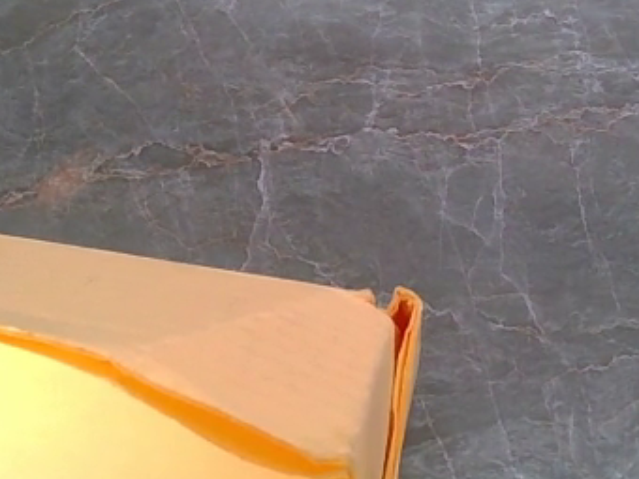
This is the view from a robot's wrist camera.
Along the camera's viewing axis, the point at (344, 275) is 21.3cm out.
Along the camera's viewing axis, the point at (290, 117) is 22.5cm out.
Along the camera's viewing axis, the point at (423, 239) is 21.2cm out.
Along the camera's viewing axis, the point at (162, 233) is 22.1cm out.
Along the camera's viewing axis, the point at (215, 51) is 23.3cm out.
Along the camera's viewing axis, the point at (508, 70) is 22.1cm out.
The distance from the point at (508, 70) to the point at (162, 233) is 11.5cm.
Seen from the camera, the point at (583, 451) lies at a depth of 19.4cm.
